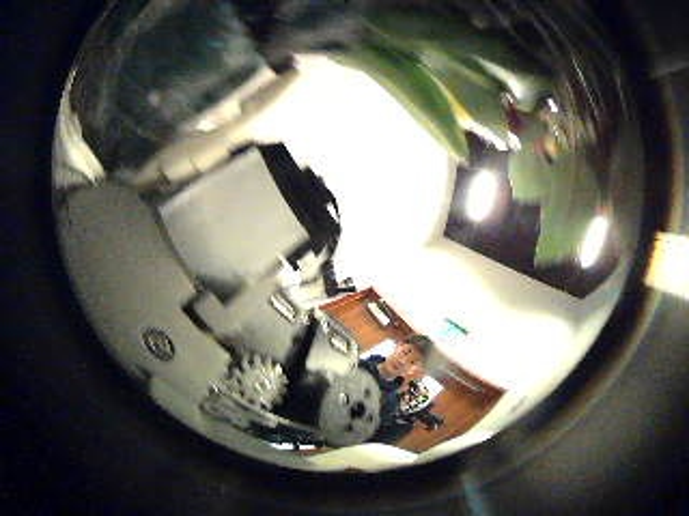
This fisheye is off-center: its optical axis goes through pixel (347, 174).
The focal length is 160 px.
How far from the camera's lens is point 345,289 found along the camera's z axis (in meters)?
1.222
